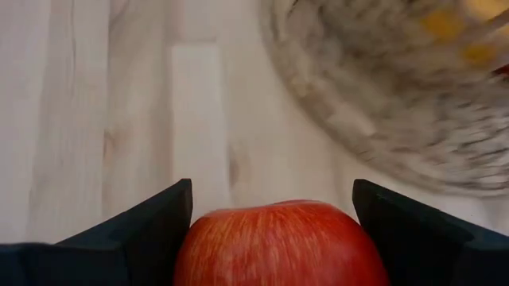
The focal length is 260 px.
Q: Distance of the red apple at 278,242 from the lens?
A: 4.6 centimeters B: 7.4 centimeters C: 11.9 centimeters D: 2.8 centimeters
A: B
